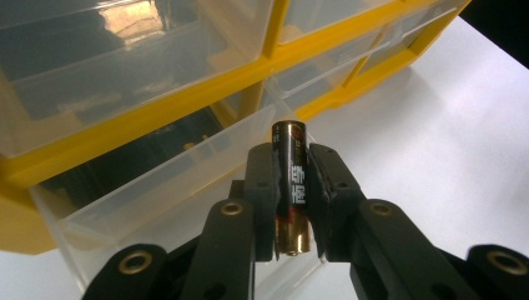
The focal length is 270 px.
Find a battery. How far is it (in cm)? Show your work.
Location: (288, 133)
Edges: (288, 120), (293, 255)
Apparent size = sqrt((293 - 288)**2 + (255 - 120)**2) = 135 px
Real size ~ 4.4 cm
Depth = focal length * real size / apparent size = 270 * 4.4 / 135 = 8.8 cm
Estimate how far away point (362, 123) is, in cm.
28.8
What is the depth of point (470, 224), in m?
0.261
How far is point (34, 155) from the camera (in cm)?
9.7
